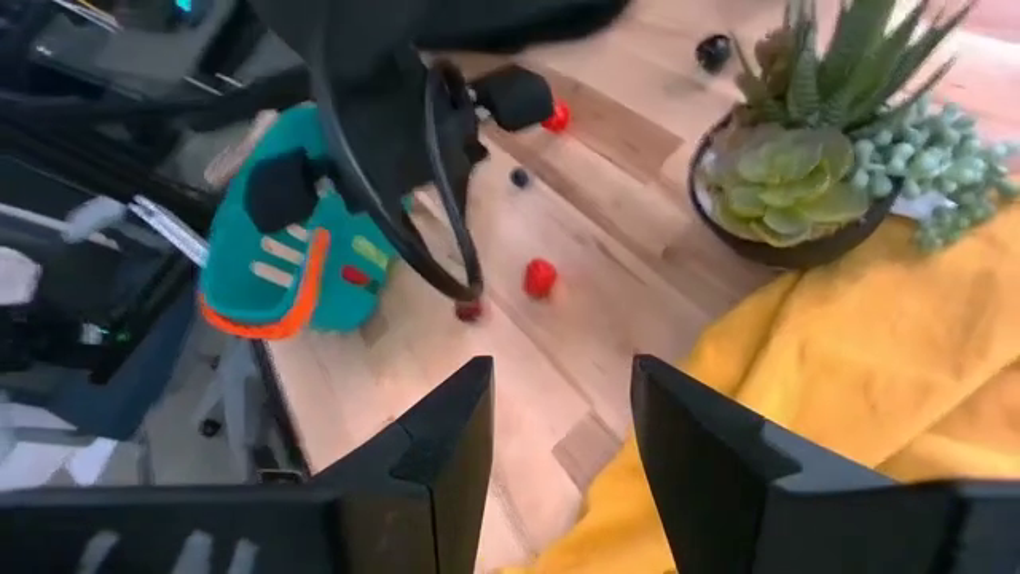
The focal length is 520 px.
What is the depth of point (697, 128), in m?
0.37
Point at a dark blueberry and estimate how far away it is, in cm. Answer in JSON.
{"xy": [713, 53], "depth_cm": 36.9}
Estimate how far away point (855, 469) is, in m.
0.06
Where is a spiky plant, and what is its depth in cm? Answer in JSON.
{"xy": [808, 88], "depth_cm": 23.1}
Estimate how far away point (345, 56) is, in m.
0.20
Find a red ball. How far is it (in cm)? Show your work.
Pixel: (539, 271)
Endpoints: (533, 297), (545, 261)
Apparent size = sqrt((545 - 533)**2 + (297 - 261)**2) = 38 px
True size ~ 2.8 cm
Distance = focal length * true size / apparent size = 520 * 2.8 / 38 = 38.3 cm
